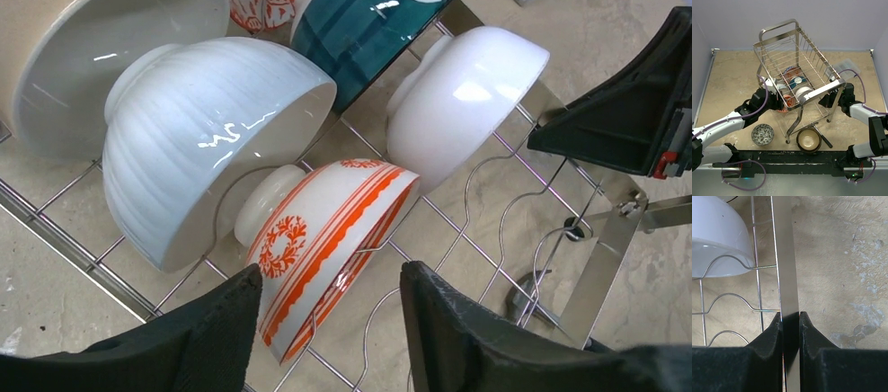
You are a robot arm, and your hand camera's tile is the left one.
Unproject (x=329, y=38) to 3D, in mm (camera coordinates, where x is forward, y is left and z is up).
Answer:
(190, 8, 77)

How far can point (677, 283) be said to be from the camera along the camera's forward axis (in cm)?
37.9

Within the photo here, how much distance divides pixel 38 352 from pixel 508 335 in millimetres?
259

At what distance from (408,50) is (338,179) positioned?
8.86 inches

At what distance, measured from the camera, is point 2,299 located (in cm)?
22.2

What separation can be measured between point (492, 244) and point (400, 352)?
0.121m

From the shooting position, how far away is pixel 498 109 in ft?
0.608

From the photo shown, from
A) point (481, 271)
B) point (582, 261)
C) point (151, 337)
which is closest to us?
point (151, 337)

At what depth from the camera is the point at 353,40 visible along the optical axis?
185mm

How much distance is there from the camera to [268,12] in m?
0.257

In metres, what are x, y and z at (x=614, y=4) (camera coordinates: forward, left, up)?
(0.451, -0.321, 0.228)

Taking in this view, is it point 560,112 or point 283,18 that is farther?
point 560,112

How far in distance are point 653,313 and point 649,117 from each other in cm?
22.8

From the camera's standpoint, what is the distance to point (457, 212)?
322mm

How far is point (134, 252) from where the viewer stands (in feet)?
0.808

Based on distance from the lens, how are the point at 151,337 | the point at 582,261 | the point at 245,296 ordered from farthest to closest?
the point at 582,261 > the point at 245,296 > the point at 151,337

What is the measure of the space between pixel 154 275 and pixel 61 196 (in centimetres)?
7.4

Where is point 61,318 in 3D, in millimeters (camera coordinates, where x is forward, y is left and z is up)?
(227, 166, -72)

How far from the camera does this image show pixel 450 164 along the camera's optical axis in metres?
0.199

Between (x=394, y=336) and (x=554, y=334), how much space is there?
147 millimetres

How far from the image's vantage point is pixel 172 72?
5.57 inches

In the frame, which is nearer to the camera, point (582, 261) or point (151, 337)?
point (151, 337)

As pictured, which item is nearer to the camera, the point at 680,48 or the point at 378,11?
the point at 378,11
